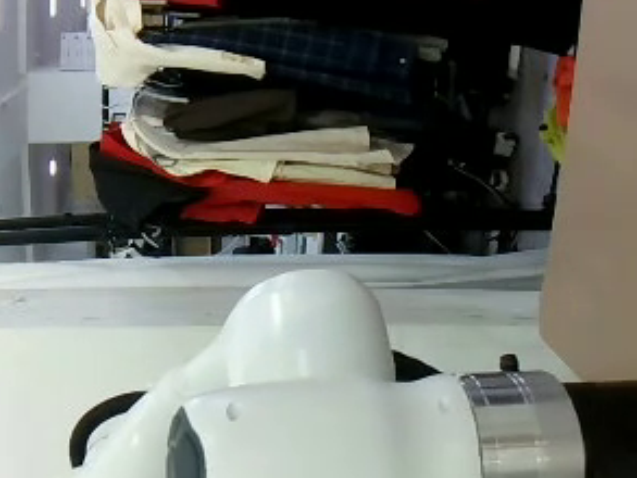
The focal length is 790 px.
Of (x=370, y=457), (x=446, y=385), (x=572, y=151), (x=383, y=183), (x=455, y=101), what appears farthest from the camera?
(x=455, y=101)

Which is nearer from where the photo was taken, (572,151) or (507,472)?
(507,472)

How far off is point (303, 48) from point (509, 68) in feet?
4.880

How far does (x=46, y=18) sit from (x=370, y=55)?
5059 mm

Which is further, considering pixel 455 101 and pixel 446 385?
pixel 455 101

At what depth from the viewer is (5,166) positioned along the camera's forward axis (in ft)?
17.801

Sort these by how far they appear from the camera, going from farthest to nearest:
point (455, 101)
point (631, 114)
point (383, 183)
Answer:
point (455, 101) > point (383, 183) > point (631, 114)

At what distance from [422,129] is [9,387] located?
1199 mm

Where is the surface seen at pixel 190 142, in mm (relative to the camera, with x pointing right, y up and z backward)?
(-303, 235, -1869)

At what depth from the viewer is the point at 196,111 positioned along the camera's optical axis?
181.7 centimetres

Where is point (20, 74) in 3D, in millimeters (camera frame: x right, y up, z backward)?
(-2314, 1350, -5865)

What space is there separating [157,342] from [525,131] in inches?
68.81

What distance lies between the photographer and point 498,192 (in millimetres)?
3044

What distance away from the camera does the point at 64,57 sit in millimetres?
6312

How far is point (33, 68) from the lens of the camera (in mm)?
6124

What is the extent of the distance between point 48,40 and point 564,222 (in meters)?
6.089

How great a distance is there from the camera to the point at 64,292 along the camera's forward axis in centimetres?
203.2

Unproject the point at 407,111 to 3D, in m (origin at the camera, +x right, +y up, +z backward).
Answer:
(0.220, 0.318, -1.942)

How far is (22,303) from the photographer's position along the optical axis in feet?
6.372

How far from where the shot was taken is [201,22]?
174.8 centimetres

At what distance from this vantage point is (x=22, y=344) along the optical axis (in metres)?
1.760

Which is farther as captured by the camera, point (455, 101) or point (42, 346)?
point (455, 101)

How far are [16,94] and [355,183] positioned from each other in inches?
178.55
